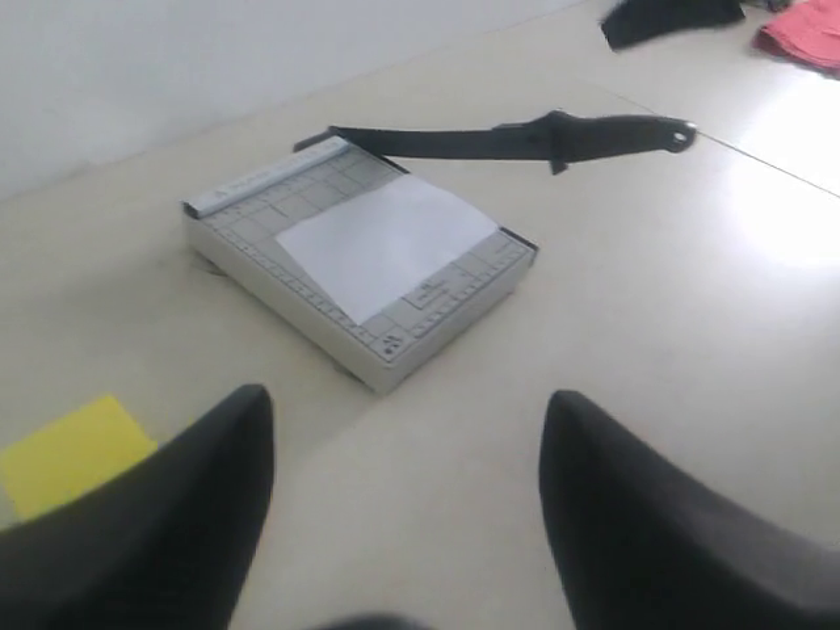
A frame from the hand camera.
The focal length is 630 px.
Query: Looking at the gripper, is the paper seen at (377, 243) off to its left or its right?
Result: left
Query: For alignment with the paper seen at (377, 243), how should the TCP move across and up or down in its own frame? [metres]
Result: 0.022 m left, then 0.073 m down
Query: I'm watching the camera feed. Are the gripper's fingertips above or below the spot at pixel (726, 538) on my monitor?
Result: above
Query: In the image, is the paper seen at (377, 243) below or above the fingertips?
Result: above
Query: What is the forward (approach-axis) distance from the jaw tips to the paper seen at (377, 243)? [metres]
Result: about 0.378 m
